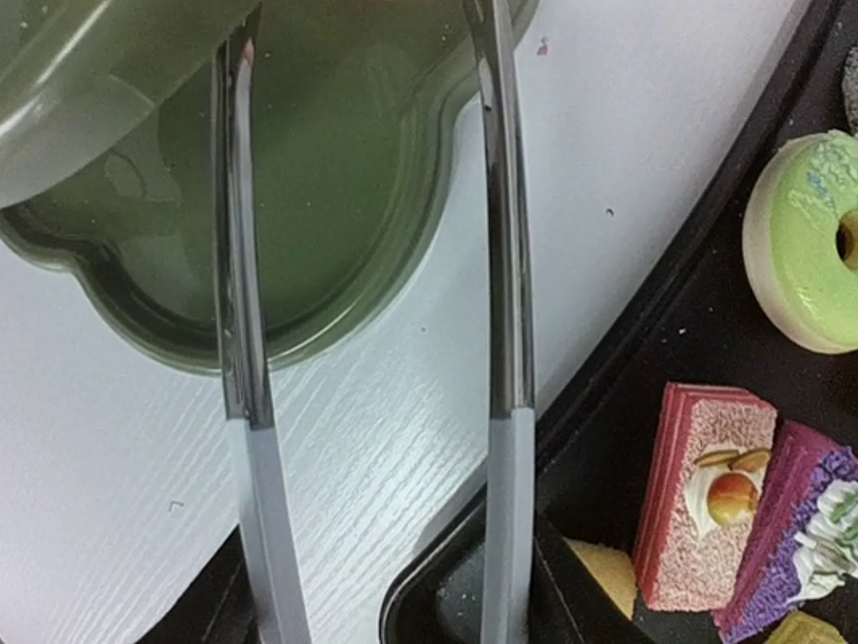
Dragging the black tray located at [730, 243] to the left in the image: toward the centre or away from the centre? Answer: toward the centre
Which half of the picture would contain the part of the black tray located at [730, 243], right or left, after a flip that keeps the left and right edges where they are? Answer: right
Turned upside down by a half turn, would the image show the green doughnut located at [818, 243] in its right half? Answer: no
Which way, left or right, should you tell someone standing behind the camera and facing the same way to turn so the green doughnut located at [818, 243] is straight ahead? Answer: right
